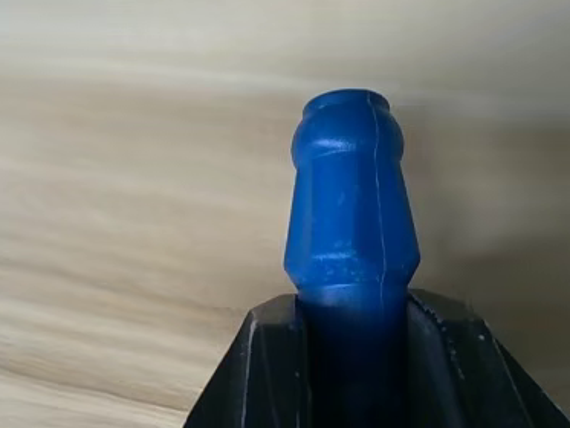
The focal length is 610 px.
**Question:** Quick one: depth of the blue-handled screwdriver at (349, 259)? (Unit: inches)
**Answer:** 3.5 inches

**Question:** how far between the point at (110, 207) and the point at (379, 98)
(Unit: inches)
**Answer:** 3.3 inches

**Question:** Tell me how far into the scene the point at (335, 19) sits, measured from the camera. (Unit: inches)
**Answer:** 6.6 inches

